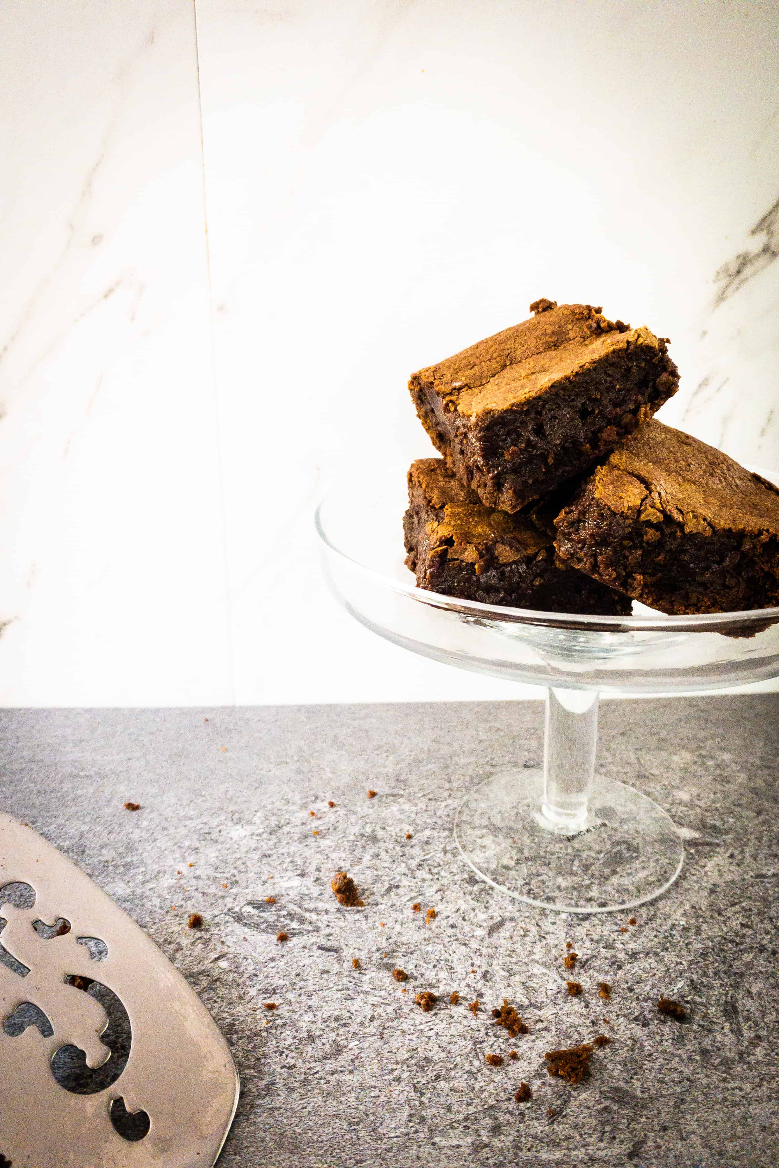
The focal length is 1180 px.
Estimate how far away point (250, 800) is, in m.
0.405
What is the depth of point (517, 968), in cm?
32.9
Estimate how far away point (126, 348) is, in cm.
42.2
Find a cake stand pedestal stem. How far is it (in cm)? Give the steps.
Position in the image: (569, 758)
Edge pixels: (562, 834), (573, 689)
Apparent size = √((573 − 562)² + (834 − 689)²) = 145 px
Actual size ≈ 4.6 cm
Depth = focal length × actual size / apparent size = 1180 × 4.6 / 145 = 37.4 cm
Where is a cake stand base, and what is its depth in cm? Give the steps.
Position in the image: (569, 852)
Edge pixels: (454, 826), (681, 863)
Apparent size = √((681 − 454)² + (863 − 826)²) = 230 px
Actual size ≈ 7.3 cm
Depth = focal length × actual size / apparent size = 1180 × 7.3 / 230 = 37.5 cm
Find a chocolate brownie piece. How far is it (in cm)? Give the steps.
Position in the image: (542, 401)
Edge pixels: (435, 445), (664, 349)
Apparent size = √((664 − 435)² + (445 − 349)²) = 248 px
Actual size ≈ 6.6 cm
Depth = focal length × actual size / apparent size = 1180 × 6.6 / 248 = 31.4 cm
